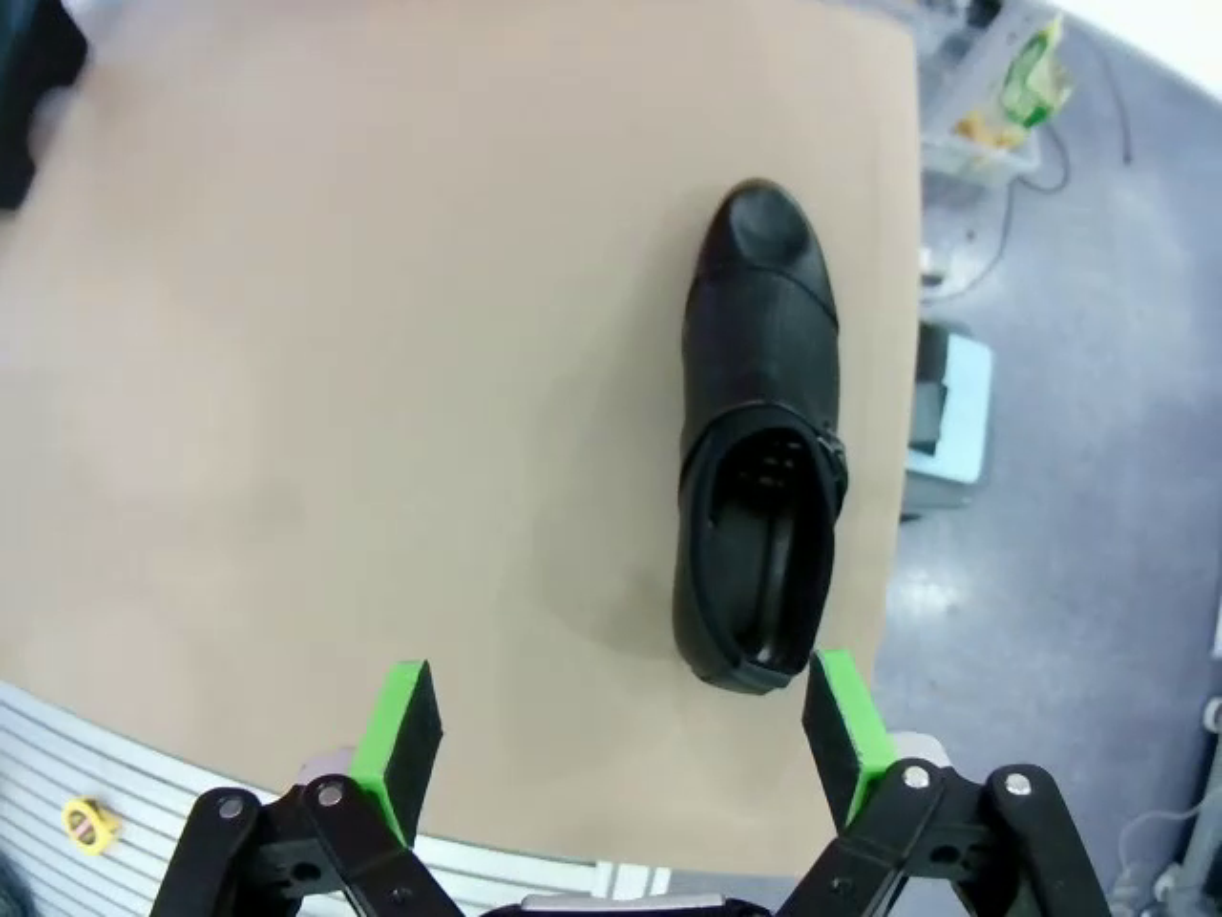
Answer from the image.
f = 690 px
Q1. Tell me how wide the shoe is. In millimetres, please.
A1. 74

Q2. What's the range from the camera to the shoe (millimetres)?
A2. 321

